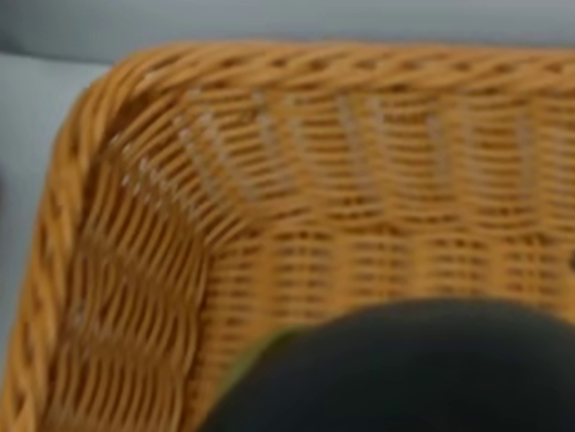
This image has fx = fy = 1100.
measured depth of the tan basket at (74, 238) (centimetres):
31.3
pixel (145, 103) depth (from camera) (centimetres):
33.5
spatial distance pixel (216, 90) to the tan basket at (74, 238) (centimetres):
6.3
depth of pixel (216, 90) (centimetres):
33.8
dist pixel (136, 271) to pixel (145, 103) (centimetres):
5.0
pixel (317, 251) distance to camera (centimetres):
37.2
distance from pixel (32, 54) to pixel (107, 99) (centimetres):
11.7
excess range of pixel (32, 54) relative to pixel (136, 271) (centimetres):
9.4
